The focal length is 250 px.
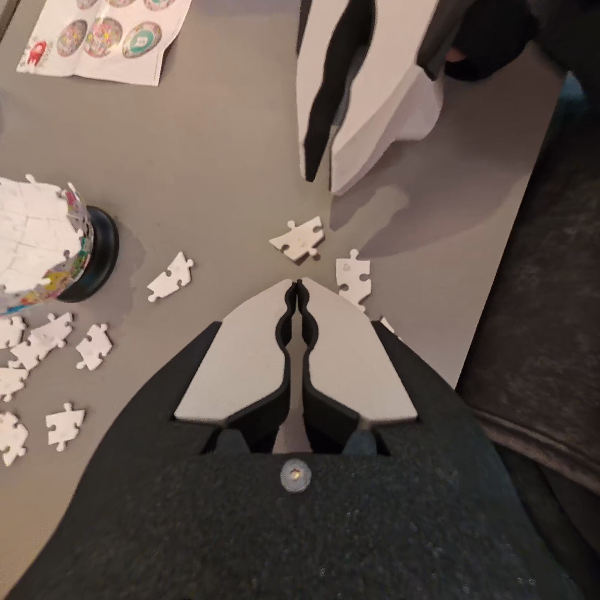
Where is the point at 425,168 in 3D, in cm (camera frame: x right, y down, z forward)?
(8.5, -8.9, 17.1)

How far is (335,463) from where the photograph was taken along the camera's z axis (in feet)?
0.166

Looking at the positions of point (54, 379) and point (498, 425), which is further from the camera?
point (54, 379)

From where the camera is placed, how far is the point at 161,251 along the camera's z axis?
211mm

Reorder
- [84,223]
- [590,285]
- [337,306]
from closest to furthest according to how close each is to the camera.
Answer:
[337,306]
[590,285]
[84,223]

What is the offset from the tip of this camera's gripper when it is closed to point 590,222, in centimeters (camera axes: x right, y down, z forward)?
(17.7, -3.7, 1.0)

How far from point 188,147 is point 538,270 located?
283mm

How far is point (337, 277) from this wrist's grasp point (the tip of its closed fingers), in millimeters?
42

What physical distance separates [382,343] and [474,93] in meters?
0.199

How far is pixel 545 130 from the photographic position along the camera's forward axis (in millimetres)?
157

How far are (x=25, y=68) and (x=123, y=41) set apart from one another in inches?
5.45

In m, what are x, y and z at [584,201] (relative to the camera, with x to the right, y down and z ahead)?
(0.176, -0.061, 0.155)

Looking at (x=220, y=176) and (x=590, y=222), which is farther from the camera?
(x=220, y=176)

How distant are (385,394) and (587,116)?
233 millimetres

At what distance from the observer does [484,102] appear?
169 mm

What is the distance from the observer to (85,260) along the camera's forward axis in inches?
7.84

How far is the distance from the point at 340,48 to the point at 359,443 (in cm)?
16.2

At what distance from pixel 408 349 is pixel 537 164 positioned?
0.724ft

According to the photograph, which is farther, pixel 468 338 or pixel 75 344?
pixel 75 344

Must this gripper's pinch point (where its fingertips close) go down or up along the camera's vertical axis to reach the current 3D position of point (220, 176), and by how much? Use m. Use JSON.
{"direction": "up", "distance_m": 0.093}

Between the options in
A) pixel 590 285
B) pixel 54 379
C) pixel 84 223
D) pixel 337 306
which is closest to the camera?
pixel 337 306

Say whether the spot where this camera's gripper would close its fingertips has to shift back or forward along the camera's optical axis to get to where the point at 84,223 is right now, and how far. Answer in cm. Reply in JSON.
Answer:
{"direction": "forward", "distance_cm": 4.4}

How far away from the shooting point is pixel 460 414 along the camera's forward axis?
6.4 cm

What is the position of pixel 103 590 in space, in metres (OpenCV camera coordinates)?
(-0.029, 0.042, 0.037)

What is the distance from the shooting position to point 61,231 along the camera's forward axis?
22.7 centimetres

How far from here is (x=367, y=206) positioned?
177 millimetres

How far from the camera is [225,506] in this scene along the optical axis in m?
0.045
